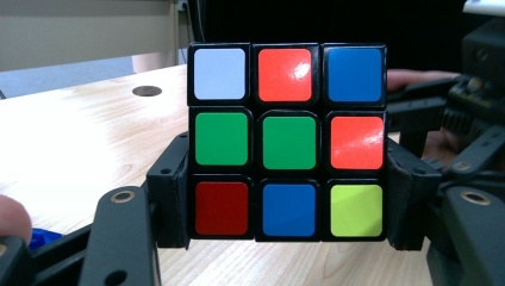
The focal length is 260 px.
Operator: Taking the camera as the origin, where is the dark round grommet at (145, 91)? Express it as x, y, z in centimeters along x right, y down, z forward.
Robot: (-18.6, -9.1, 45.2)
